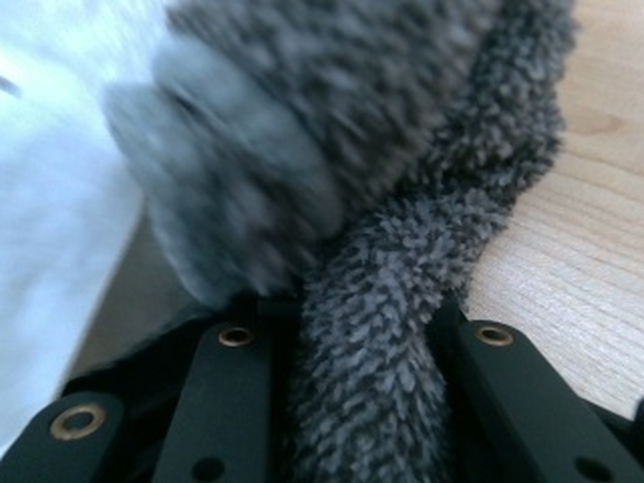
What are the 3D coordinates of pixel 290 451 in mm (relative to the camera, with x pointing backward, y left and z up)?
(-64, 5, -31)

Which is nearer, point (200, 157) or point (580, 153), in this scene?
point (200, 157)

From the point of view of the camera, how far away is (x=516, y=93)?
0.09 meters

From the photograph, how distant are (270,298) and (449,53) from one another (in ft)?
0.18

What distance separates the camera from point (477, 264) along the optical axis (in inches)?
5.22

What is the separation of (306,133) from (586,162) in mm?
100

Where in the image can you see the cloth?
(361, 129)

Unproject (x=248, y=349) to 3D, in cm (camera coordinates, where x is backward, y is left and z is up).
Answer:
(-7.0, 1.2, -1.7)

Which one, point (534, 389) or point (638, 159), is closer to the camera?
point (534, 389)

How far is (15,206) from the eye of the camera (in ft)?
0.49

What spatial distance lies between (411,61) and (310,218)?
3.2 cm

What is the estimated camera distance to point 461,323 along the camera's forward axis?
0.08 m

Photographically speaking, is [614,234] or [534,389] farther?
[614,234]

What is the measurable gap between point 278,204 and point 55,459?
5.0 cm

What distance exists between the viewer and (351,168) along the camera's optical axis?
8.0 centimetres

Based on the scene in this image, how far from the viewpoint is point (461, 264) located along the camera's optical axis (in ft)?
0.29

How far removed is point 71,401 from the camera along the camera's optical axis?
0.197 feet

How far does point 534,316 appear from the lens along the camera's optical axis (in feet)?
0.41
